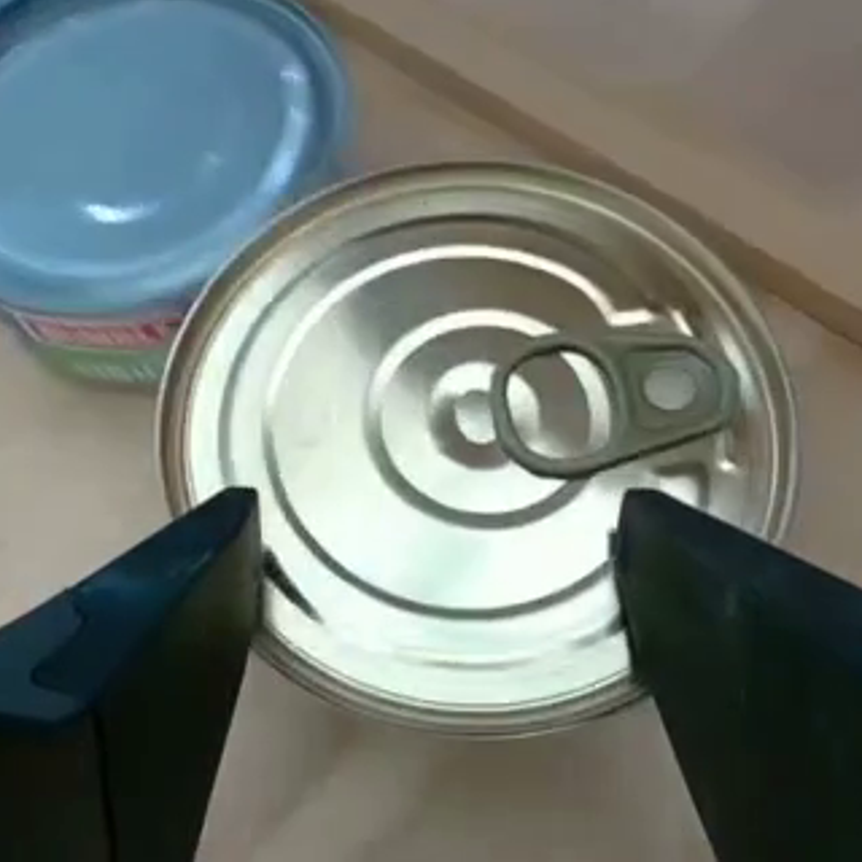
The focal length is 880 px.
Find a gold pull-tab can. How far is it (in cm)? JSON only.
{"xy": [478, 459], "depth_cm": 11.3}
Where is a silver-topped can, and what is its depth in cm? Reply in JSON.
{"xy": [136, 149], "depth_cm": 16.0}
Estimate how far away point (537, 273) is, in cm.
12.3
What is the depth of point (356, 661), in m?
0.10
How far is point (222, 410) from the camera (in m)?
0.12
